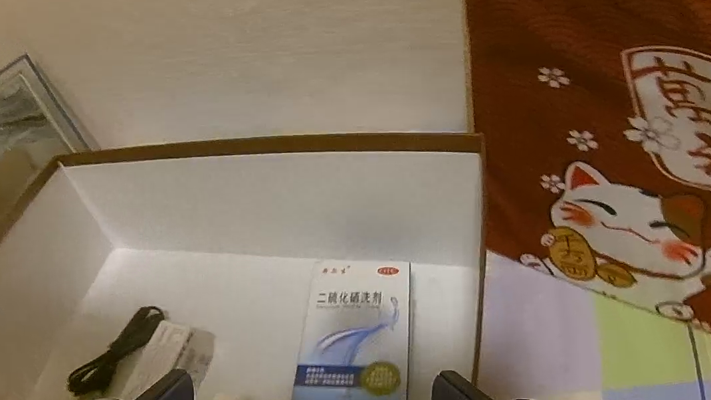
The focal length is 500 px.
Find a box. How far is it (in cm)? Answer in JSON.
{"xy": [349, 392], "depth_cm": 26.3}
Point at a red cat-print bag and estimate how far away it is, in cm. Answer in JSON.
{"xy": [659, 65], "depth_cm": 18.4}
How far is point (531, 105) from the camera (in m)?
0.25
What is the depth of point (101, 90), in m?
0.51
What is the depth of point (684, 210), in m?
0.23
